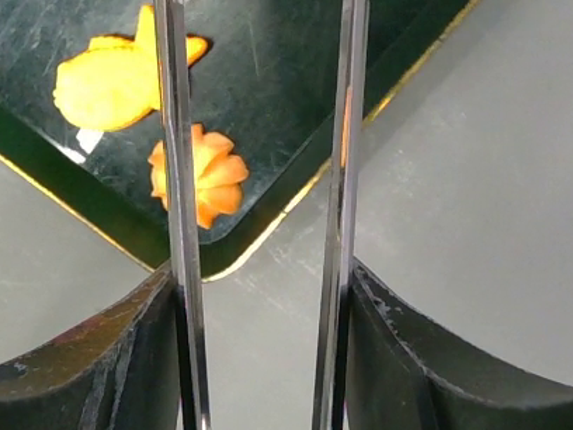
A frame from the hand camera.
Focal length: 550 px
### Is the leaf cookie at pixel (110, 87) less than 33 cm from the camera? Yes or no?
yes

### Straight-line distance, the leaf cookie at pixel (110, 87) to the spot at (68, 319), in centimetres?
12.9 cm

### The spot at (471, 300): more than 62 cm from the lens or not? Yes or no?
no

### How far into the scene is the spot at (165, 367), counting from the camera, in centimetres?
11.0 cm

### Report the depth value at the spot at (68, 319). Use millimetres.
279 mm

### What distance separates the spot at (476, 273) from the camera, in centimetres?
25.9 cm

